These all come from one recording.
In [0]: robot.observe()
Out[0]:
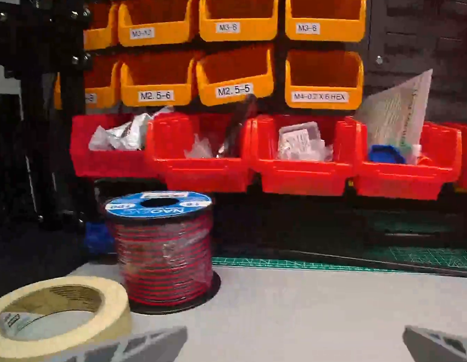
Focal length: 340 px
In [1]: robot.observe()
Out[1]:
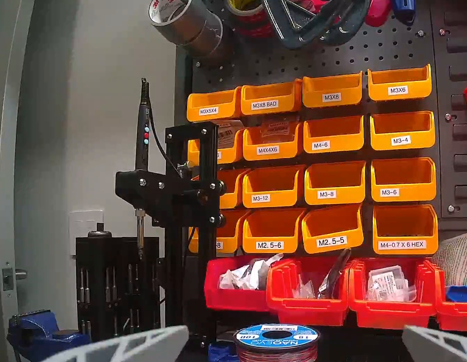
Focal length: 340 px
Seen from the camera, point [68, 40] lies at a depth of 42in.
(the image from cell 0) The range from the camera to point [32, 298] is 11in.
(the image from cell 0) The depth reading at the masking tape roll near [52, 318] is 11in.
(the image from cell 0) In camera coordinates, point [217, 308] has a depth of 11in.
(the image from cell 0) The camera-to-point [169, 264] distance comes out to 11in.
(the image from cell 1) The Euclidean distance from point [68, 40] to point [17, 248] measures 26in.
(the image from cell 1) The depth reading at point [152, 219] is 21in.
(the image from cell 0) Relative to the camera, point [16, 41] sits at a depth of 14in.
